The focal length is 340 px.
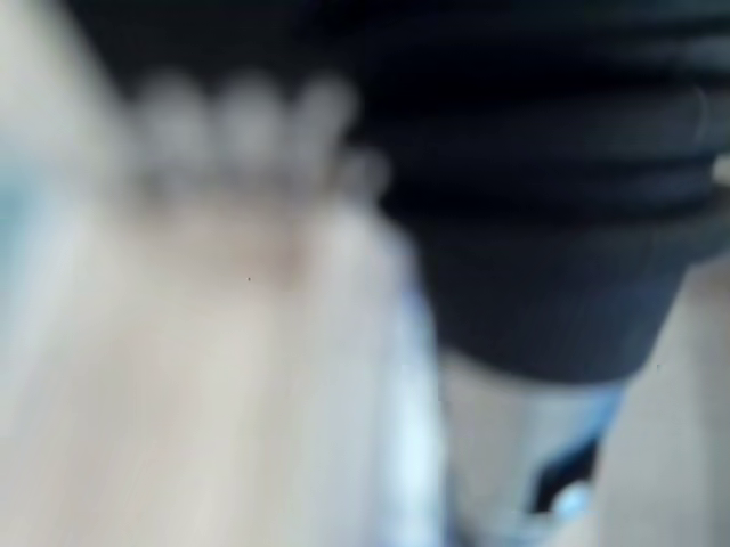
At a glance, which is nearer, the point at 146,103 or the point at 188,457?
the point at 146,103

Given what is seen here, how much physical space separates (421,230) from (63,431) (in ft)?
0.588

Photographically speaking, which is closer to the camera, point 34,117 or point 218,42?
point 218,42

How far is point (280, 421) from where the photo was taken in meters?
0.149

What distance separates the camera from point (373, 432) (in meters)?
0.145

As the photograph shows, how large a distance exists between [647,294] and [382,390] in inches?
4.04

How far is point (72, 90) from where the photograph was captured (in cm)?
11.2

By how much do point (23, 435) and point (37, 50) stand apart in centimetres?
18.0

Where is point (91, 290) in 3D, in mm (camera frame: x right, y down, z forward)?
(-133, 3, 162)

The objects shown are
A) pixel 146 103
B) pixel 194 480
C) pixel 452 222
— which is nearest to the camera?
pixel 452 222

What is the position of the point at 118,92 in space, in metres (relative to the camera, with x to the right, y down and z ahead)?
(-0.078, -0.058, 0.104)

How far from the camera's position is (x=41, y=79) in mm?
175

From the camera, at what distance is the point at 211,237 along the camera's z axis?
6.08 inches

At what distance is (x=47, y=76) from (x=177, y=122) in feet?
0.420

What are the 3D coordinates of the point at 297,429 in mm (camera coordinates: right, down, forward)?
(-33, 62, 148)

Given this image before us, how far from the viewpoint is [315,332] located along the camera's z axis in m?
0.152

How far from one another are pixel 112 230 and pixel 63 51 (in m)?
0.084

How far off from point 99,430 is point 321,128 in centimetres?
16.1

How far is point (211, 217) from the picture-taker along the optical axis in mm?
151

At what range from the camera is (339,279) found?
148 mm

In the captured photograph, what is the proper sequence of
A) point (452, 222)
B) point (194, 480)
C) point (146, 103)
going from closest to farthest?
point (452, 222) → point (146, 103) → point (194, 480)

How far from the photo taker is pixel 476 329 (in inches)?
3.02

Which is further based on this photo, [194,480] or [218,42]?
[194,480]
